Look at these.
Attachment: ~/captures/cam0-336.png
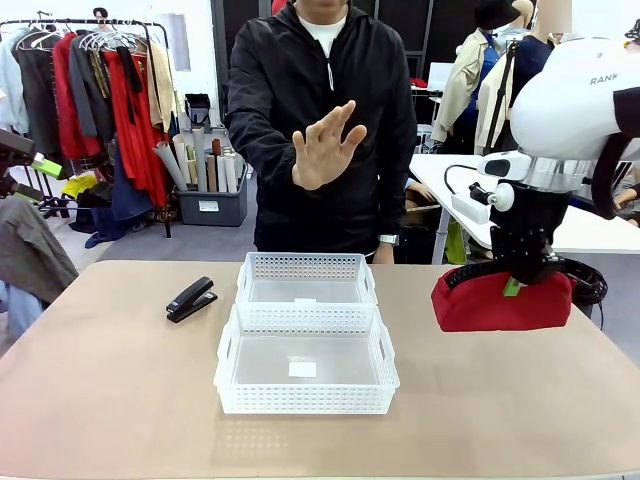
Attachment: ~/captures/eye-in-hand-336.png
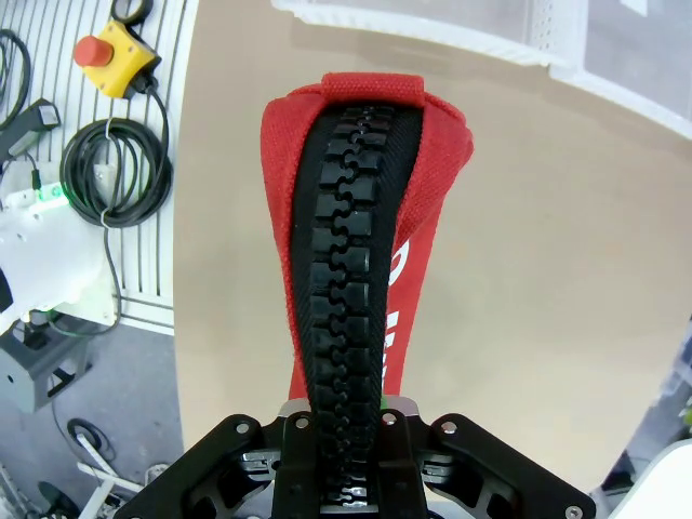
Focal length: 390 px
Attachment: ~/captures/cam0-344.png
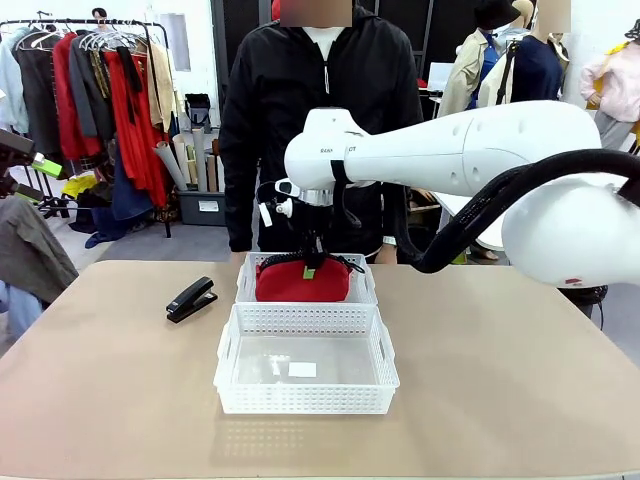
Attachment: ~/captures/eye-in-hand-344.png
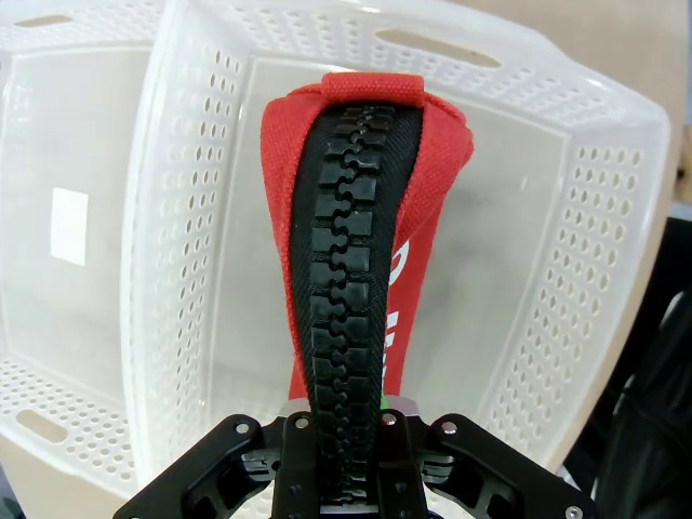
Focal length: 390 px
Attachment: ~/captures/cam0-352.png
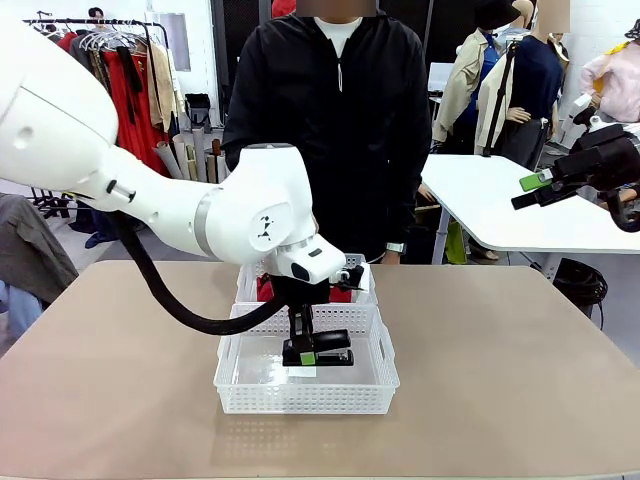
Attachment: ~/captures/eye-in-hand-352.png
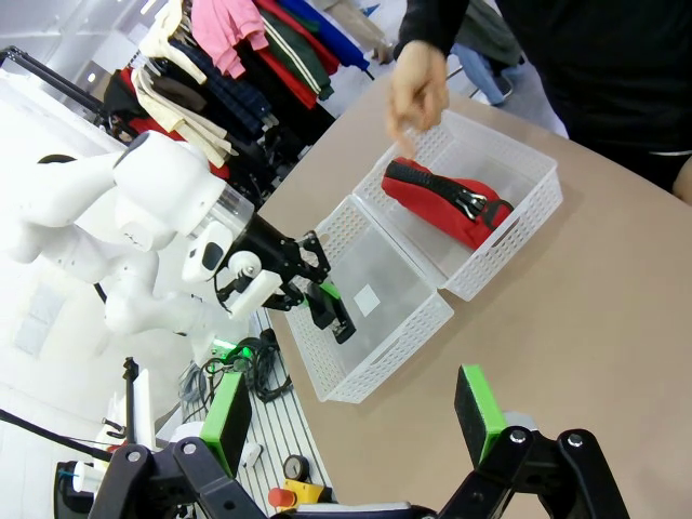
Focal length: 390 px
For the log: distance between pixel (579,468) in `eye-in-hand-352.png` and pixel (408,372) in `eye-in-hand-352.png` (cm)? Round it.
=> ~45 cm
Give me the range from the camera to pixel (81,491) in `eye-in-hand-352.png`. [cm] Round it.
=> Approximately 88 cm.
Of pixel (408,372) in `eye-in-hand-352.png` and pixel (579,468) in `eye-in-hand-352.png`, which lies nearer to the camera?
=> Pixel (579,468) in `eye-in-hand-352.png` is nearer the lens.
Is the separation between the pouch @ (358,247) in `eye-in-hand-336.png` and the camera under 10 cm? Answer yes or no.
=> yes
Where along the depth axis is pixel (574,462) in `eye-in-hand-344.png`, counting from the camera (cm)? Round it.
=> Looks like 38 cm.
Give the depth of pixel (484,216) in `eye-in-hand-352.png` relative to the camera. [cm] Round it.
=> About 46 cm from the camera.
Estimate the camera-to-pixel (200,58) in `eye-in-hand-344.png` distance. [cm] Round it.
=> It's roughly 15 cm from the lens.
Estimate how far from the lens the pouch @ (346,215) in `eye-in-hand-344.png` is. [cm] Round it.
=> 8 cm or so.
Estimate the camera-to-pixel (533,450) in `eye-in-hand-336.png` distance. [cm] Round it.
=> I'd say 41 cm.
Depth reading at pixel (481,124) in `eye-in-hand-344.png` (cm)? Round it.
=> Pixel (481,124) in `eye-in-hand-344.png` sits about 20 cm away.
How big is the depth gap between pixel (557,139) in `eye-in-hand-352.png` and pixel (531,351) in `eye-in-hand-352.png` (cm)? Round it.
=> 9 cm behind.
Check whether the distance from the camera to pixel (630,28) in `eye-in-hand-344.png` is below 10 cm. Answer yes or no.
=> no
